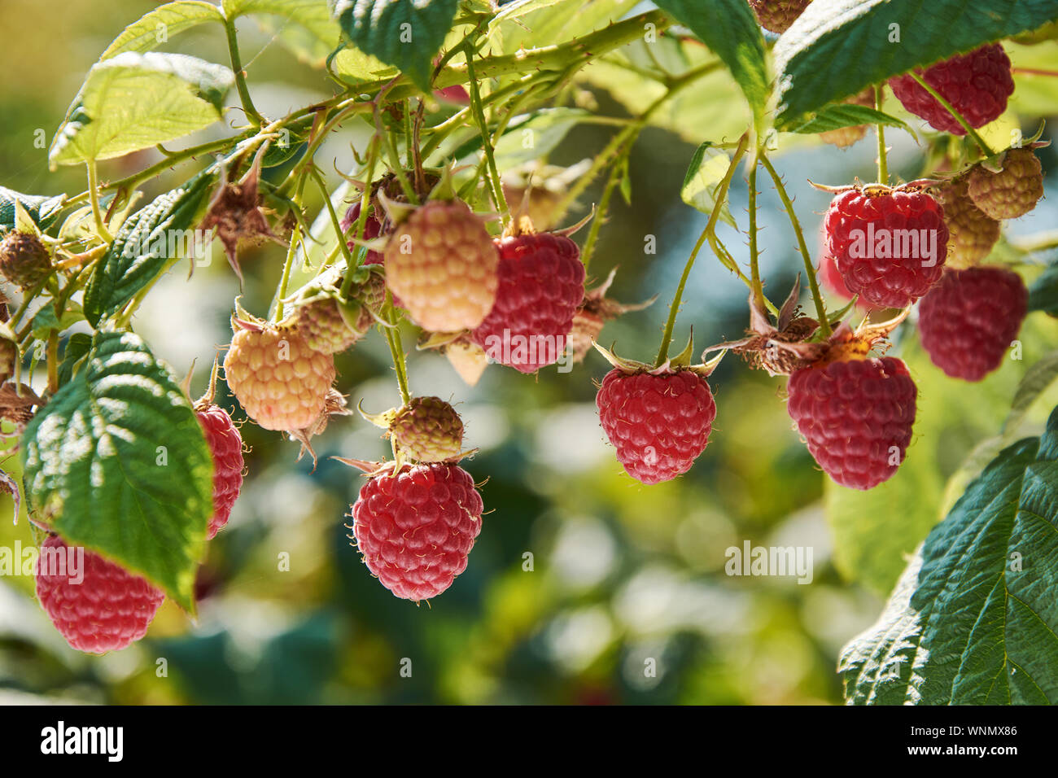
In this image, is the raspberry @ x=532, y=301 over 0.1 meters away from the camera?

Yes

What's the depth of the spot at pixel x=538, y=34 in this frame (m)?

Estimated at 0.273 meters.

Estimate the distance that separates the raspberry @ x=532, y=301 and the green stem @ x=698, y=248. In m, please.

That's roughly 0.033 meters.

